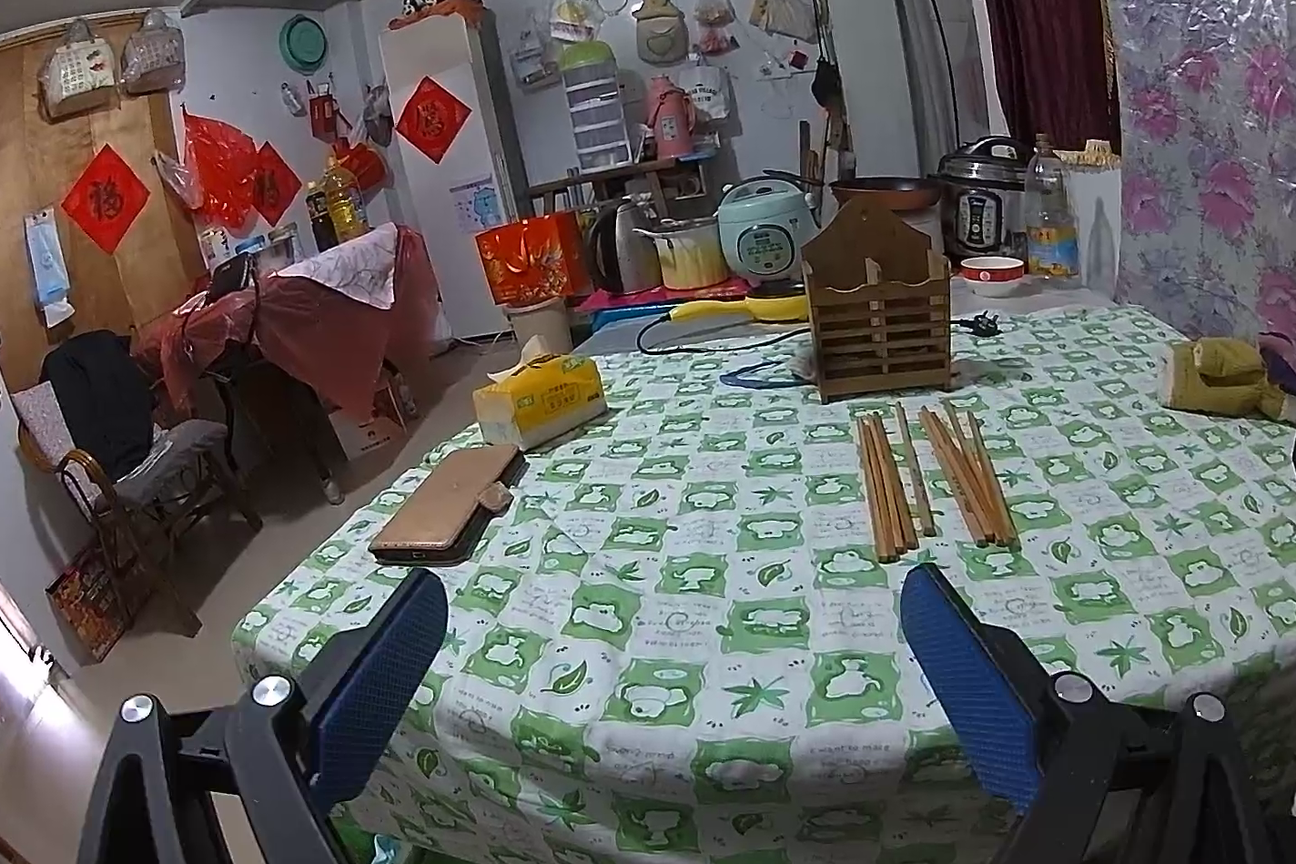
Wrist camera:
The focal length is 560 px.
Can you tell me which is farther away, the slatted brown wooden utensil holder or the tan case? the slatted brown wooden utensil holder
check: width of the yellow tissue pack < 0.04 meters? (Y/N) N
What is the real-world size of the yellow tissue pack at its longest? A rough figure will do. I'd put the yellow tissue pack at 0.14 meters.
